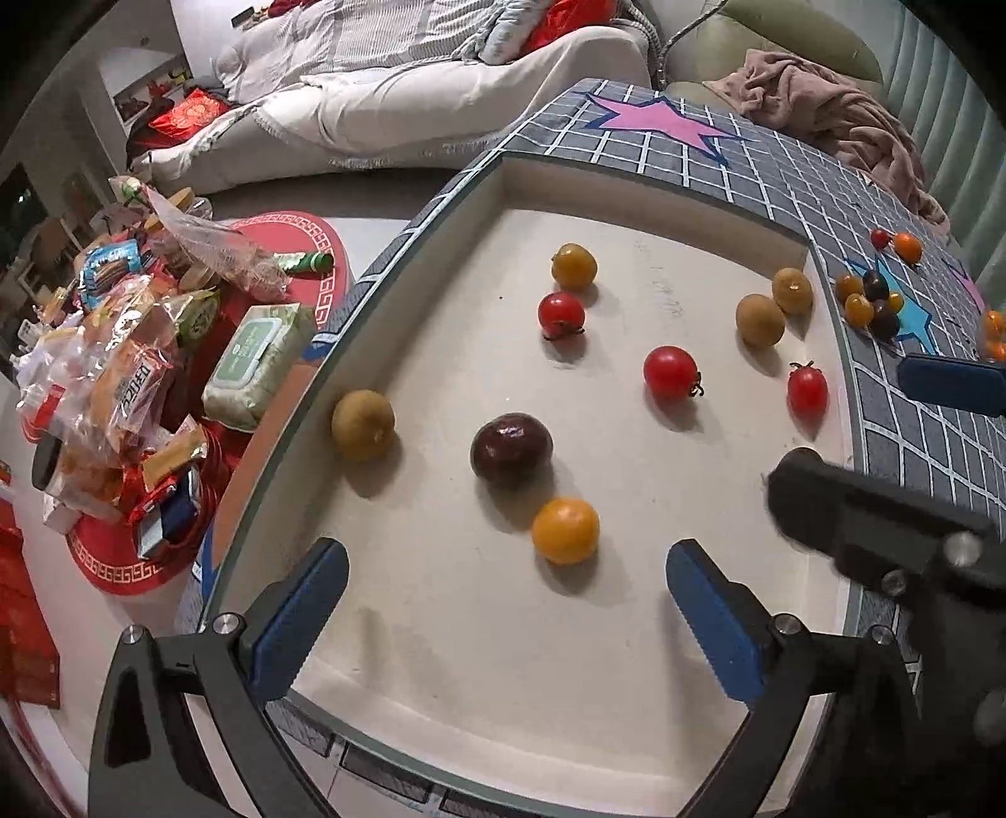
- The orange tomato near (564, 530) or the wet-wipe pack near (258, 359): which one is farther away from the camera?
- The wet-wipe pack
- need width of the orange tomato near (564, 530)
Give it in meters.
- 0.022 m
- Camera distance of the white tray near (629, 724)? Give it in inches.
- 3.9 in
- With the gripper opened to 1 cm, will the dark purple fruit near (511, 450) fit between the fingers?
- Nope
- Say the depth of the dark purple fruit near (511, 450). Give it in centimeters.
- 12.1 cm
